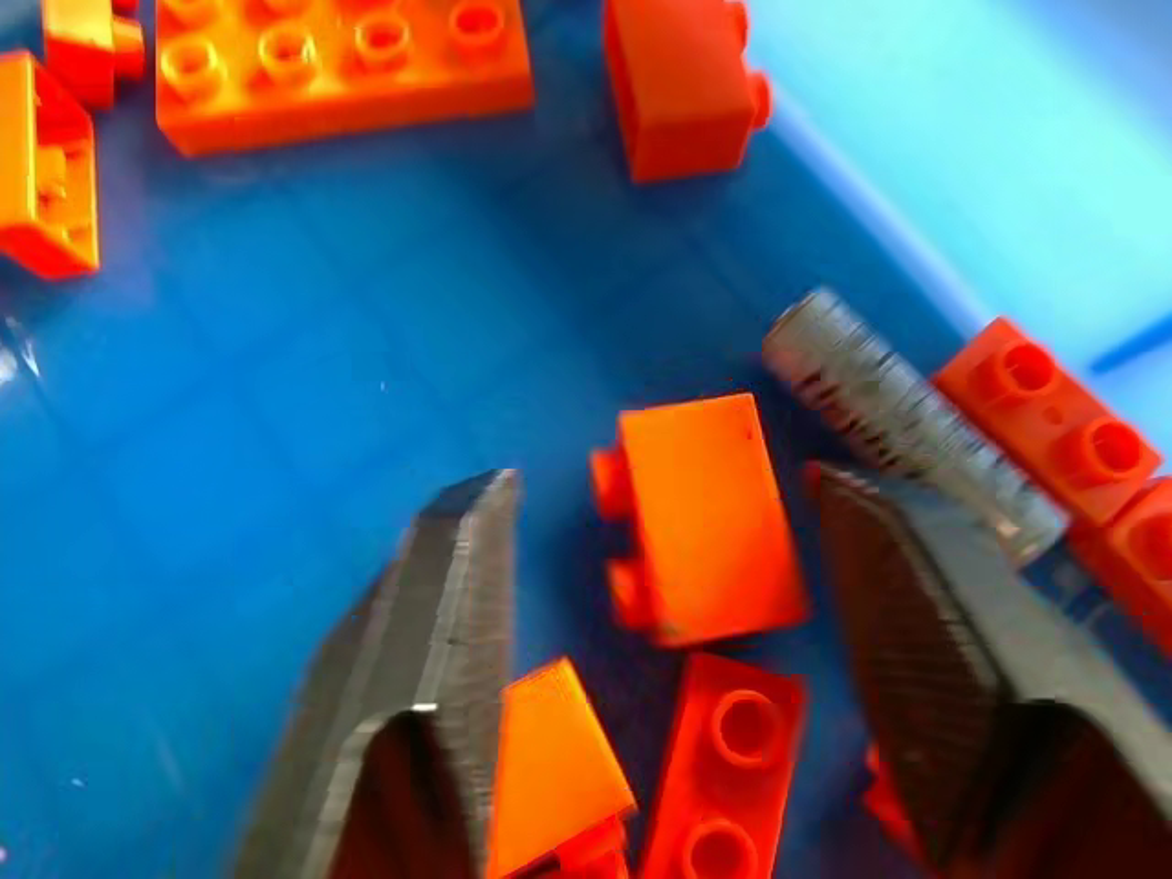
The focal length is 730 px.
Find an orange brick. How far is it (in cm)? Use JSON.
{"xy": [253, 72], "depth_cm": 12.4}
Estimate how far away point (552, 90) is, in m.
0.132
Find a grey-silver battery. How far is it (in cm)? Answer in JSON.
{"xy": [839, 367], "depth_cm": 10.7}
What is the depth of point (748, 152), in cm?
13.0
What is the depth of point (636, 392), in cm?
11.8
